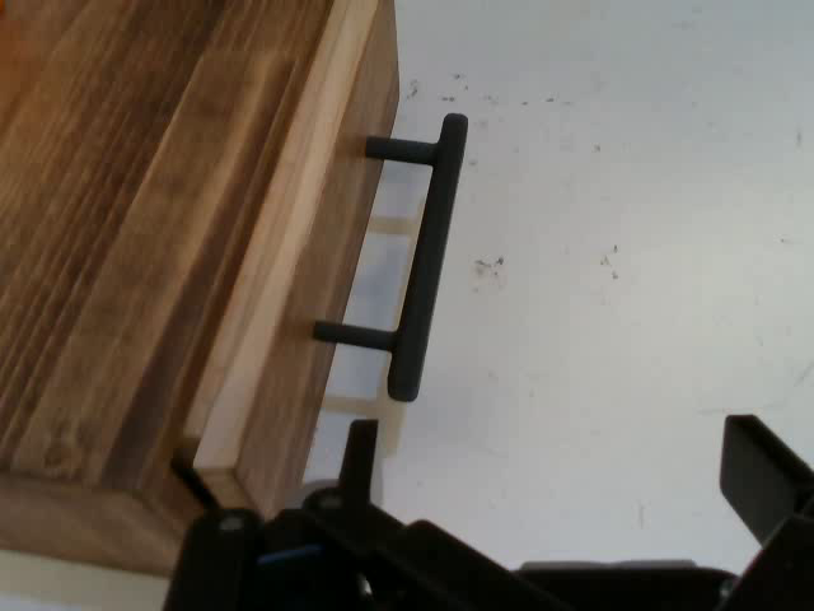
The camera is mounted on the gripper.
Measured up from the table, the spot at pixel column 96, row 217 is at 13.8 cm.
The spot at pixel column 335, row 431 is 0.0 cm above the table.
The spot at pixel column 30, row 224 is 13.8 cm above the table.
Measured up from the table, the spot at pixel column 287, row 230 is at 12.0 cm.
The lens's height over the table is 38.3 cm.
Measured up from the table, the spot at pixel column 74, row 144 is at 13.9 cm.
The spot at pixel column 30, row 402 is 13.5 cm above the table.
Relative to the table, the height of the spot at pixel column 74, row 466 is 13.4 cm.
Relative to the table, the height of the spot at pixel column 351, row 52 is 12.3 cm.
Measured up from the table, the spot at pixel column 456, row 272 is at 0.0 cm.
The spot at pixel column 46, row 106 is 13.9 cm above the table.
